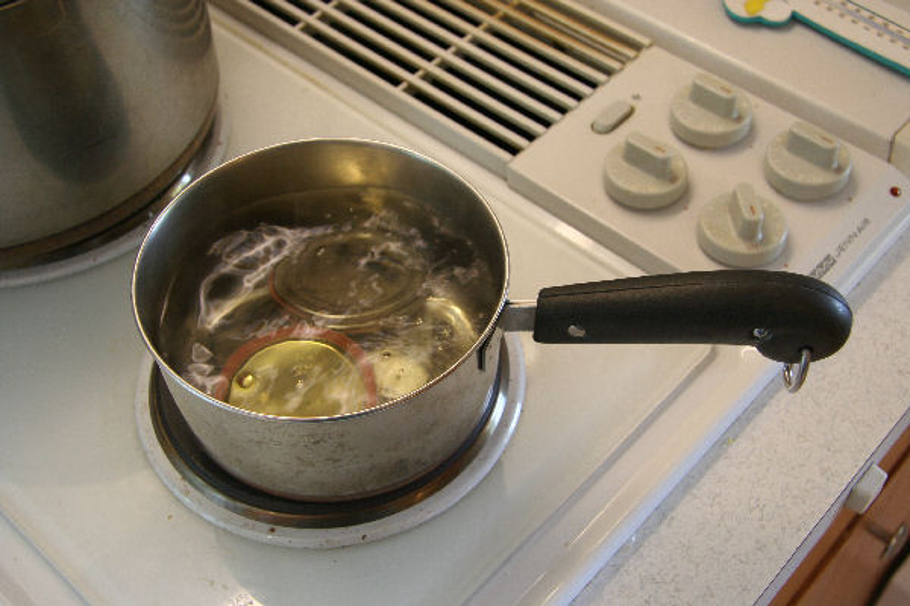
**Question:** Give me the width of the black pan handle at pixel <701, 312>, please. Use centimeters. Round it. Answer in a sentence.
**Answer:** The black pan handle at pixel <701, 312> is roughly 3 centimeters across.

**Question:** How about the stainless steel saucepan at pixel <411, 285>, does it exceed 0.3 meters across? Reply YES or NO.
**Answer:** NO

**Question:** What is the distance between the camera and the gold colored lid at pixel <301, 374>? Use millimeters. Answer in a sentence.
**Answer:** The gold colored lid at pixel <301, 374> has a depth from the camera of 695 millimeters.

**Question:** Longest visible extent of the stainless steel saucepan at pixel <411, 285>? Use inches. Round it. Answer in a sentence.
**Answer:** The length of the stainless steel saucepan at pixel <411, 285> is about 15 inches.

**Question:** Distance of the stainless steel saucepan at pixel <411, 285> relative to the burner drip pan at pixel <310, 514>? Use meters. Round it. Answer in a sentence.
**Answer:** The actual distance between the burner drip pan at pixel <310, 514> and the stainless steel saucepan at pixel <411, 285> is close to 0.15 meters.

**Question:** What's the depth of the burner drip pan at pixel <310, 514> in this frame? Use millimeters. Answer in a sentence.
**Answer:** The distance between the lens and the burner drip pan at pixel <310, 514> is 655 millimeters.

